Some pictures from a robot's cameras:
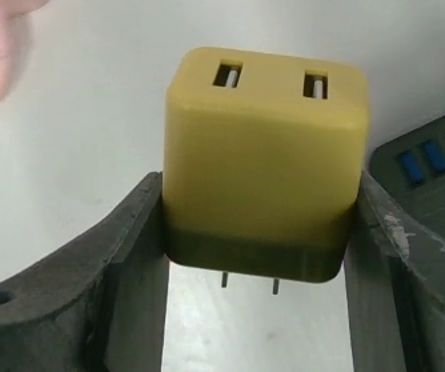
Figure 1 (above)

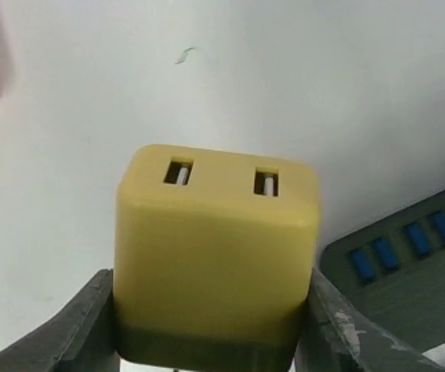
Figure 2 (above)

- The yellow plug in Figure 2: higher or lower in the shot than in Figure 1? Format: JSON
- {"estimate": "lower"}
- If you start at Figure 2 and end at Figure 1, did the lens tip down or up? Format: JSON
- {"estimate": "down"}
